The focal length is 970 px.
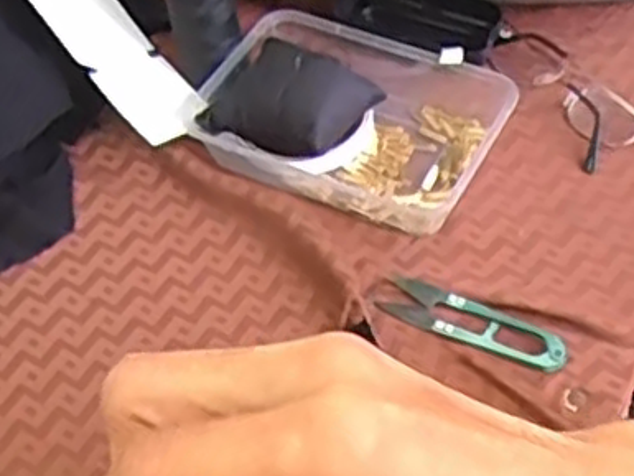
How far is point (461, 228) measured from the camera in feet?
1.789

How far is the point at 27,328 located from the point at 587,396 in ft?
0.982

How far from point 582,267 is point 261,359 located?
341mm

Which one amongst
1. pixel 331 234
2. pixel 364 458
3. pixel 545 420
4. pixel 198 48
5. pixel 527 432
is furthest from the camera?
pixel 198 48

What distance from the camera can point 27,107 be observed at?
58.3 centimetres

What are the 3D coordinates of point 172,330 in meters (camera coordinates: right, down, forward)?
(-0.077, 0.049, 0.525)

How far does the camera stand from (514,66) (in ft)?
2.047

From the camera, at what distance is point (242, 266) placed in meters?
0.547

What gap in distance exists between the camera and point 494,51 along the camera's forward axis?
0.632 metres

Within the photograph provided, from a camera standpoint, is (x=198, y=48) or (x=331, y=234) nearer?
(x=331, y=234)

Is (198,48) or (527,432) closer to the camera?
(527,432)

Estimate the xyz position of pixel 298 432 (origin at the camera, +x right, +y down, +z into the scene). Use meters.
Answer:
(-0.004, 0.040, 0.201)

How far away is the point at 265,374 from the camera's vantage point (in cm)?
22.2

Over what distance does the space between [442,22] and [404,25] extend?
2.6cm

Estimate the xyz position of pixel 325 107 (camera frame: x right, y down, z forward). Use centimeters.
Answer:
(0.5, -7.4, 55.7)

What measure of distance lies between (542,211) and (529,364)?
0.102 meters

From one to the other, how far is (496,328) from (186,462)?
0.317 m

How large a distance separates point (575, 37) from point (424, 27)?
10.0cm

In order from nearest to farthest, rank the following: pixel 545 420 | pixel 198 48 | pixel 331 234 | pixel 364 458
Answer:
pixel 364 458 → pixel 545 420 → pixel 331 234 → pixel 198 48

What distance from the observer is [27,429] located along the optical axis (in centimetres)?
49.6

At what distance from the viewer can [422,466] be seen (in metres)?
0.207

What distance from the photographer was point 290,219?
0.544 meters
